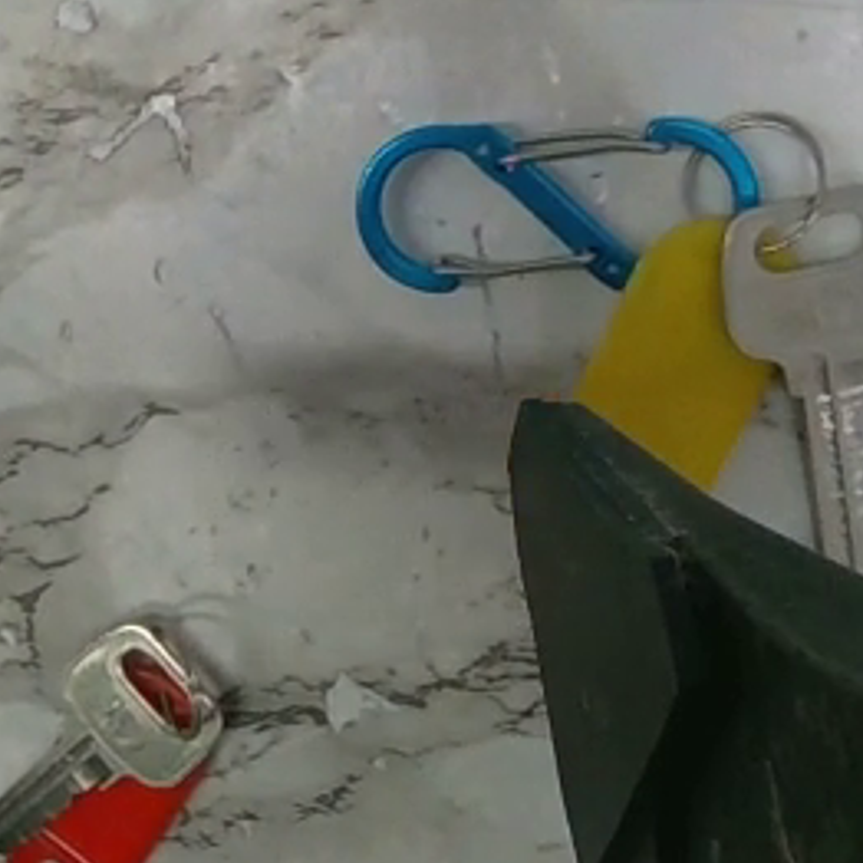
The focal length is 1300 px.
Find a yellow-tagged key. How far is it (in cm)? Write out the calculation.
Pixel: (667, 377)
Edges: (619, 307), (767, 381)
Size in pixels = √((767 - 619)² + (381 - 307)²) = 165 px
Physical size ≈ 2.1 cm
Depth = focal length · physical size / size in pixels = 1300 · 2.1 / 165 = 16.5 cm
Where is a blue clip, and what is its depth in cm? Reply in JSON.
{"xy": [512, 159], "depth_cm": 17.4}
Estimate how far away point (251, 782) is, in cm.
19.9
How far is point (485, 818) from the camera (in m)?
0.19
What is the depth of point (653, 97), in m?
0.17
